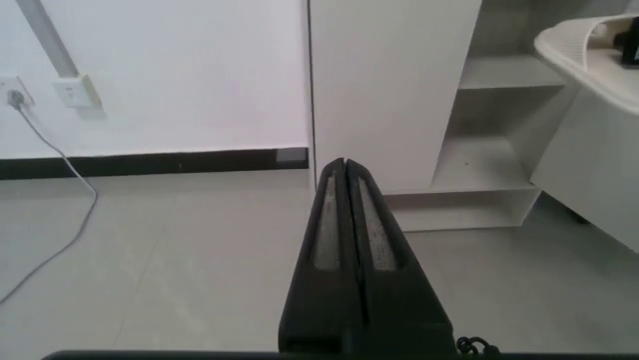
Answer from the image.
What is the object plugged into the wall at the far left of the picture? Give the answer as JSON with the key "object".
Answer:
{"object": "power plug"}
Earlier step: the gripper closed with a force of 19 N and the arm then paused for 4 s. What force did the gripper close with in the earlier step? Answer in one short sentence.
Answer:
The gripper closed with a force of 19 N.
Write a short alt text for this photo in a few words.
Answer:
Black gripper facing an office wall and shelves
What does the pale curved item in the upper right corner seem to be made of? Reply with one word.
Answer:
Plastic
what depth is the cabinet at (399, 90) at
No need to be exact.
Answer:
540 mm
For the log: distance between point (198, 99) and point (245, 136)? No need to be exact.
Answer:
149 mm
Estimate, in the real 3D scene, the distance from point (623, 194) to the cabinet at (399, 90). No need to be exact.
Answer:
431 mm
